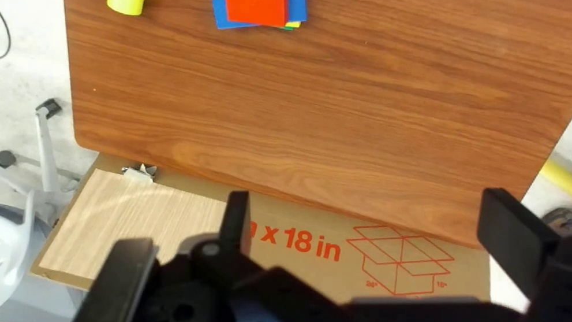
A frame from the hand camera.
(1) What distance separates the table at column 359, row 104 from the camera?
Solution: 49.9cm
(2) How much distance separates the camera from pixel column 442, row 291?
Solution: 53.8cm
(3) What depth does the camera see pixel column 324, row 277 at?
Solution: 52.9cm
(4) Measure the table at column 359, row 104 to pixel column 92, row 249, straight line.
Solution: 37.6cm
